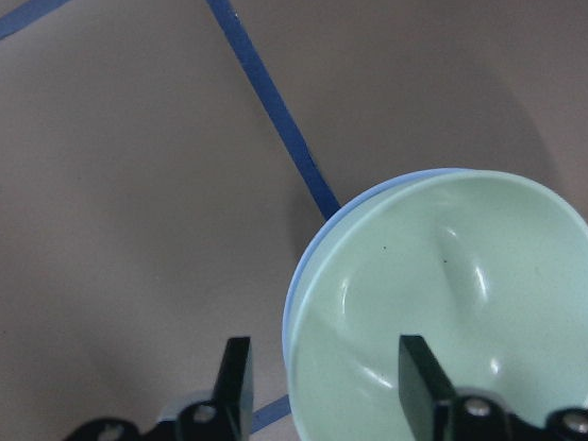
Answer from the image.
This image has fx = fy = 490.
the green bowl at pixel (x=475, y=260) L-R distance from jaws = right: 7.8 centimetres
Wrist-cam up/down from the tool axis toward the green bowl = up
the green bowl distance to camera = 23.7 centimetres
